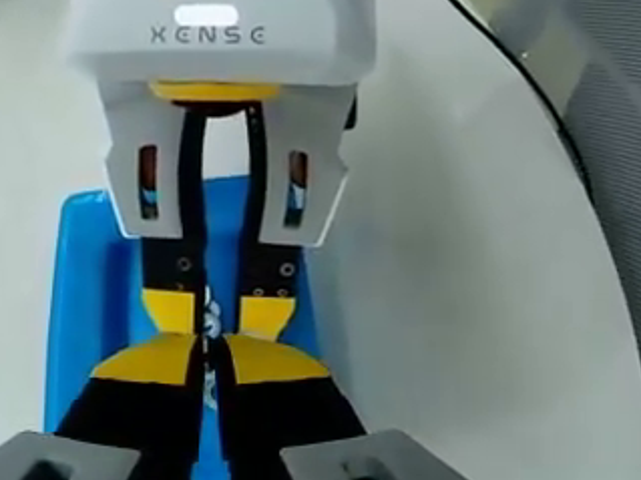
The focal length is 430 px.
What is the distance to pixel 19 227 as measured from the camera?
235 millimetres

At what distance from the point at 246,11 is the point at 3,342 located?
0.253 metres

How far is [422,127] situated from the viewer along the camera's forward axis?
0.299m

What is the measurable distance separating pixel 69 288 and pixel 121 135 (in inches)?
3.89

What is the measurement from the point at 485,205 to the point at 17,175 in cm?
33.4

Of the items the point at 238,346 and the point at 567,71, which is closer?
the point at 238,346

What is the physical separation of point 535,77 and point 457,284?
0.796 feet

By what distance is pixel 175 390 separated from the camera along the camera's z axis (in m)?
0.083

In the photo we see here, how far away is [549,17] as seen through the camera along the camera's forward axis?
32.2 centimetres

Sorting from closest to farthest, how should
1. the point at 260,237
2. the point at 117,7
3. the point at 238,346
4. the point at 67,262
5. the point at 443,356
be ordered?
the point at 117,7, the point at 238,346, the point at 260,237, the point at 67,262, the point at 443,356

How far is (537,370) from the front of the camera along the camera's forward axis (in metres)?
0.234

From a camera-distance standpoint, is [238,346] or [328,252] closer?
[238,346]

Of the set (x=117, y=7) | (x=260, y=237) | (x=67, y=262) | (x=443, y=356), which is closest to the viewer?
(x=117, y=7)

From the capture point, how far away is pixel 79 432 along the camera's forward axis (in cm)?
6.0

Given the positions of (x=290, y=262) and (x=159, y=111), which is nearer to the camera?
(x=159, y=111)

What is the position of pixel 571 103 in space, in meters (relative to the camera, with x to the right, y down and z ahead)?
(0.245, -0.107, 0.337)

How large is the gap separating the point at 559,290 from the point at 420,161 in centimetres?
13.5

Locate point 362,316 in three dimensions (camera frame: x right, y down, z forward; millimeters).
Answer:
(25, 44, 240)

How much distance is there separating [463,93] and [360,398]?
0.238m

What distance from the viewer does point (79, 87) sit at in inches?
11.34

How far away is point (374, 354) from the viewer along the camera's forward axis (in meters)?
0.232

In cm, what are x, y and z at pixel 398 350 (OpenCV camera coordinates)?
(4.6, 6.3, 23.4)

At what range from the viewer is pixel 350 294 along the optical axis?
0.245m
